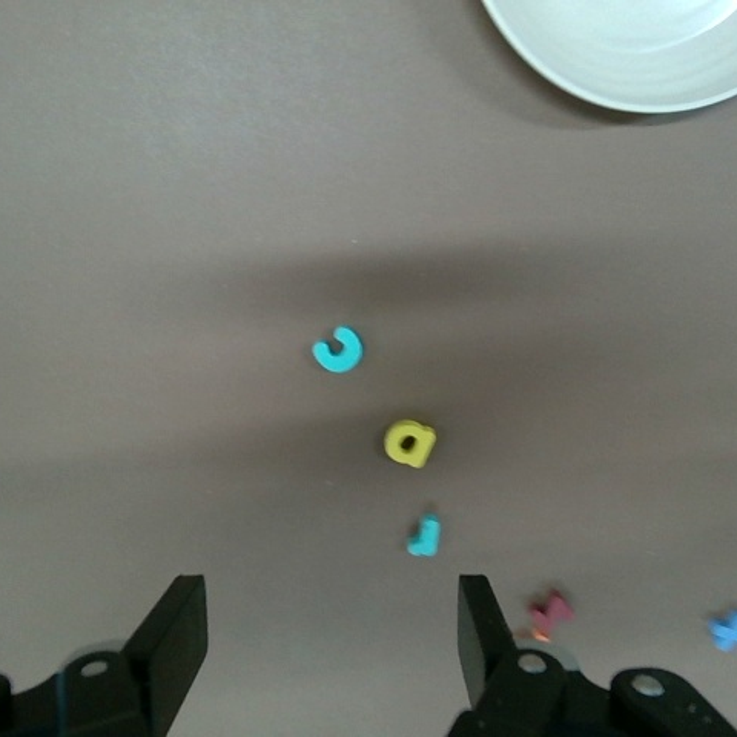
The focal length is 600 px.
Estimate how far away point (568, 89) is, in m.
0.270
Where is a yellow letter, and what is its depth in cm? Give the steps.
Location: (410, 441)
Endpoints: (385, 435), (430, 450)
Span in pixels = sqrt((430 - 385)**2 + (450 - 435)**2) = 47 px
Real span ~ 2.8 cm
Distance = focal length * real span / span in pixels = 600 * 2.8 / 47 = 35.7 cm
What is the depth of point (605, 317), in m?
0.334
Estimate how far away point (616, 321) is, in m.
0.335
